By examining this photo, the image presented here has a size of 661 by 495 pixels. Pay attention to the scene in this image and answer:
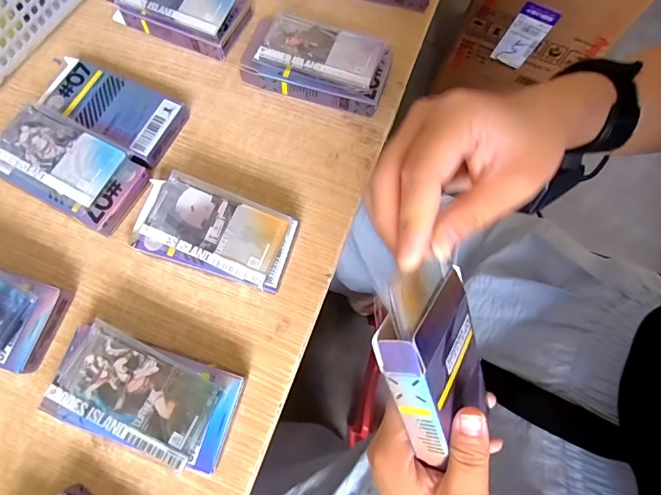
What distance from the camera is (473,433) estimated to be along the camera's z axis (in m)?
0.201

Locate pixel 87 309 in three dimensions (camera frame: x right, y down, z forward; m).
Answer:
(-0.186, 0.047, 0.301)

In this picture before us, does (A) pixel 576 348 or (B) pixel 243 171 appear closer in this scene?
(B) pixel 243 171

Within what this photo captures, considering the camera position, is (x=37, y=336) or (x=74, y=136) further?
(x=74, y=136)

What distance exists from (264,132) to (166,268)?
5.70 inches

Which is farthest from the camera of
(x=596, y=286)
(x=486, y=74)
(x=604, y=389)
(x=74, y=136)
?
(x=486, y=74)

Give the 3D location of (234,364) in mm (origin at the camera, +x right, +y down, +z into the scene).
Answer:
(-71, 85, 296)

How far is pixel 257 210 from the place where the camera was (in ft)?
0.968

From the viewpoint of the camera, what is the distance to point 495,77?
105.2cm

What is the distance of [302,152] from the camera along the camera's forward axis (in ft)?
1.146

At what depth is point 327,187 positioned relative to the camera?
13.41 inches

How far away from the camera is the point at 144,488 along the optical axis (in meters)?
0.271

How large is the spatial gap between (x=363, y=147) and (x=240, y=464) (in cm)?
26.3

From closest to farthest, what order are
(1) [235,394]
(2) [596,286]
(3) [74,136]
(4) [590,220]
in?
(1) [235,394] < (3) [74,136] < (2) [596,286] < (4) [590,220]

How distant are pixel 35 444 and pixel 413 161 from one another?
31.3 cm

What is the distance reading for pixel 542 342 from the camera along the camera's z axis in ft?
1.312

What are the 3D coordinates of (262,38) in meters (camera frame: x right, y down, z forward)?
(-0.061, -0.185, 0.346)

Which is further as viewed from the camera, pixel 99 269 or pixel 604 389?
pixel 604 389

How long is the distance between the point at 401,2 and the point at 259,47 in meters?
0.160

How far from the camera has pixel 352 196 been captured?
338mm

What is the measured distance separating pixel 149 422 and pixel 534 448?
0.321 meters

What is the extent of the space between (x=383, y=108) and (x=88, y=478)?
1.201 feet

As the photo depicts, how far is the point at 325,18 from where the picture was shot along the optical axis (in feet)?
1.320
